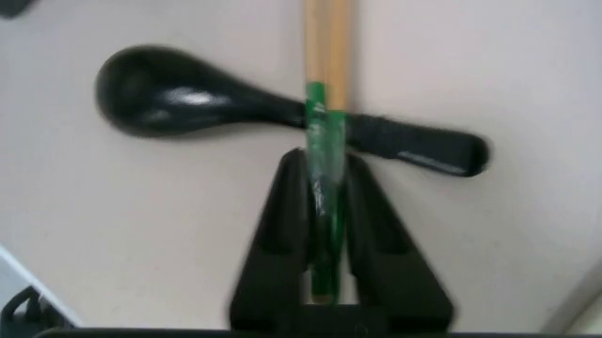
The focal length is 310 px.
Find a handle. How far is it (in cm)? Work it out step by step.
Pixel: (450, 151)
Opposite edges: (414, 162), (420, 126)
Span in the image = sqrt((420 - 414)^2 + (162 - 126)^2) = 36 px
Real span ≈ 1.6 cm
Depth = focal length * real span / span in the image = 310 * 1.6 / 36 = 13.8 cm
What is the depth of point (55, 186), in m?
0.16
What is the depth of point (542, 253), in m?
0.14
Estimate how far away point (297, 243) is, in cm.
8.5
